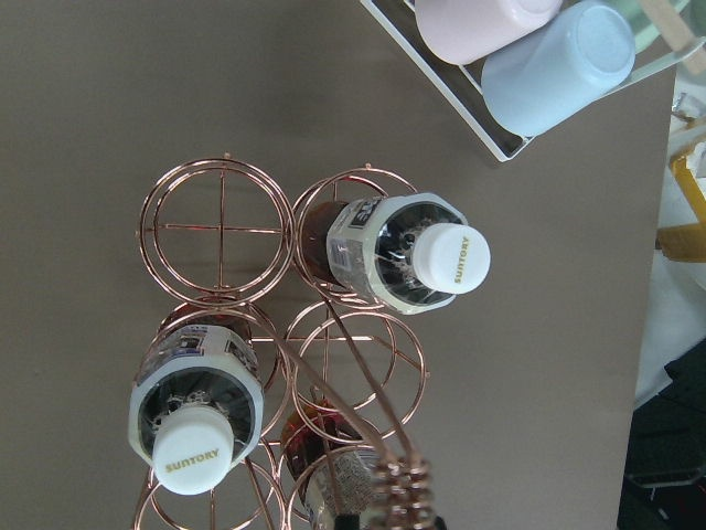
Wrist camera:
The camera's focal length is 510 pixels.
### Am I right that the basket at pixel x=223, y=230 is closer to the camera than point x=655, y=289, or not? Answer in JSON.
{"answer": true}

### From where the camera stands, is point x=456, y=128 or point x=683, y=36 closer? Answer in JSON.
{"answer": "point x=683, y=36"}

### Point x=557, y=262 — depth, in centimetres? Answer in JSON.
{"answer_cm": 49.4}

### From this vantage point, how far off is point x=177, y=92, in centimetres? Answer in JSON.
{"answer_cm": 43.1}

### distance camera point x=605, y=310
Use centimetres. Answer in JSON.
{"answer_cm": 50.4}

